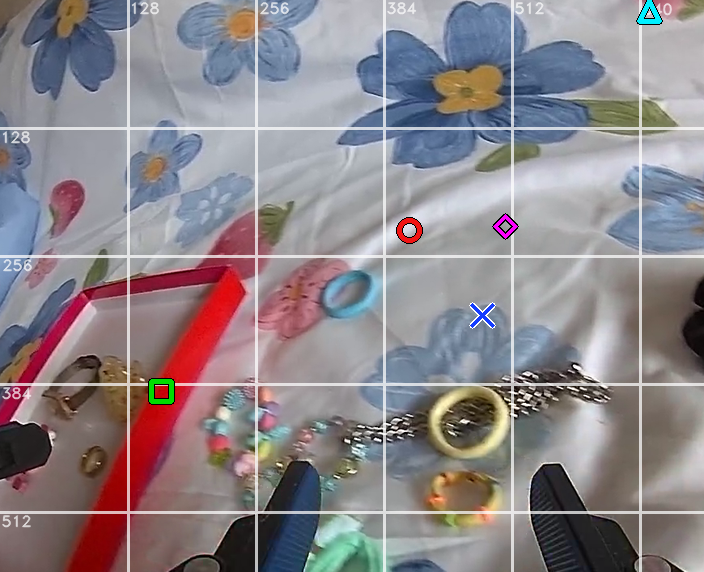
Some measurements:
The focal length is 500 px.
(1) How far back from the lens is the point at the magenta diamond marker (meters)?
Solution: Around 0.314 metres.
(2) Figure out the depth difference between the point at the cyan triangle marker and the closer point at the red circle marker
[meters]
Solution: Around 0.070 metres.
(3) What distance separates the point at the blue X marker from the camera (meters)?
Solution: Around 0.268 metres.
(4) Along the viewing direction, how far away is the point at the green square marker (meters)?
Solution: Around 0.288 metres.
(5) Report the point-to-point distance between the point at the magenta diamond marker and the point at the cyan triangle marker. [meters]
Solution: Around 0.375 metres.
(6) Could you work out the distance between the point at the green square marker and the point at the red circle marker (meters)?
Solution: Around 0.202 metres.
